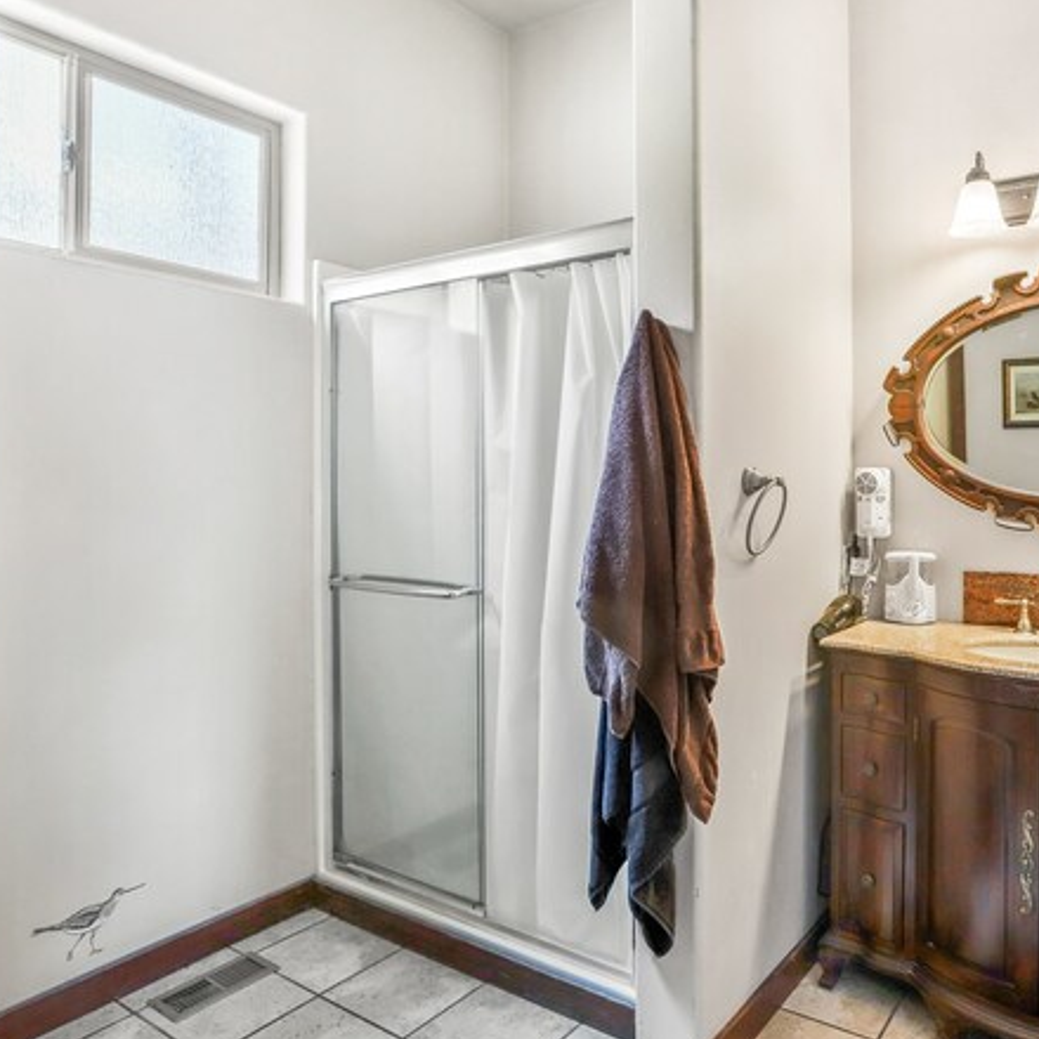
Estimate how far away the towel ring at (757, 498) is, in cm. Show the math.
Edges: (751, 469), (755, 559)
Actual size ≈ 22.4 cm
Size in pixels = √((755 − 751)² + (559 − 469)²) = 90 px
Focal length ≈ 830 px
Distance from the camera = focal length × actual size ÷ size in pixels = 830 × 22.4 ÷ 90 = 206.6 cm
